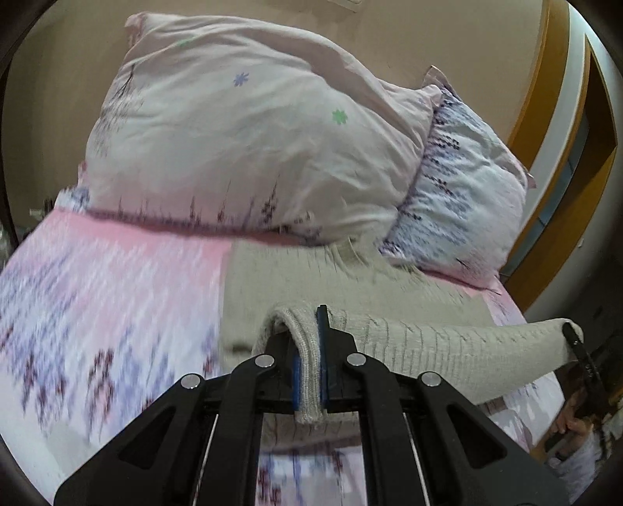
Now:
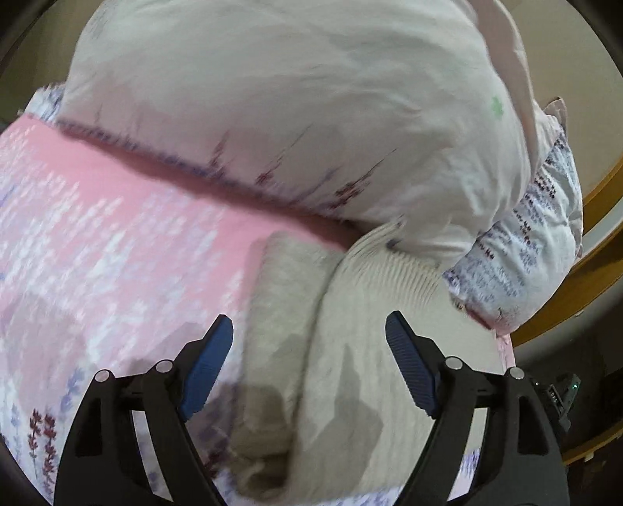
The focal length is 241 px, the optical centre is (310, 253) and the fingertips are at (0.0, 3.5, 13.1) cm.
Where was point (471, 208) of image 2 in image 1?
[354, 187]
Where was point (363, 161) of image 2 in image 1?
[266, 187]
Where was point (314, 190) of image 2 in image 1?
[249, 214]
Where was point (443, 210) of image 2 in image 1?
[334, 196]
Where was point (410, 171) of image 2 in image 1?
[295, 182]
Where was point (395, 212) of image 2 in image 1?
[300, 209]
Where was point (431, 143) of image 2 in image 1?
[299, 161]
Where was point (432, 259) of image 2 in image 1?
[350, 235]
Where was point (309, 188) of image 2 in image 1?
[246, 214]
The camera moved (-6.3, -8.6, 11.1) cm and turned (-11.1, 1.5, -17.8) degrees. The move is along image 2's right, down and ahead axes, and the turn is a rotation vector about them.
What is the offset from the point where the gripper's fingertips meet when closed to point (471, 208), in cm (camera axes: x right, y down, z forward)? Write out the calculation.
In image 1: (354, 187)
Lens distortion: too large to triangulate
Depth ≈ 18.7 cm
Right of the camera ≈ 15.1 cm
Down from the camera ≈ -4.3 cm
From the fingertips = (right, down, depth) - fingertips = (15.1, -4.3, 18.7) - (0.0, 3.5, 13.1) = (15.1, -7.8, 5.6) cm
Would the fingertips close on that exact spot? no
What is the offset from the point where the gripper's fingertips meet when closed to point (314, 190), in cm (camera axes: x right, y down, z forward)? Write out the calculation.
In image 1: (249, 214)
Lens distortion: small
Corrected for the turn = (249, 214) rotated by (11.1, -1.5, 17.8) degrees = (262, 145)
Parallax in x = 262 - 314 = -52 px
Pixels from centre = 262 - 310 = -48 px
Depth = (focal length · move right - pixels from centre · move ahead) / parallax = (241 · (-6.3) - (-48) · 11.1) / (-52) = (-1518.3 - (-532.8)) / (-52) = -985.5 / (-52) = 19.0 cm
Right of the camera = (x - centre x) · depth / focal length = (314 - 310) · 19.0 / 241 = 0.3 cm
Down from the camera = (y - centre y) · depth / focal length = (190 - 253) · 19.0 / 241 = -5.0 cm
From the fingertips = (right, down, depth) - fingertips = (0.3, -5.0, 19.0) - (0.0, 3.5, 13.1) = (0.3, -8.5, 5.9) cm
Would the fingertips close on that exact spot? no
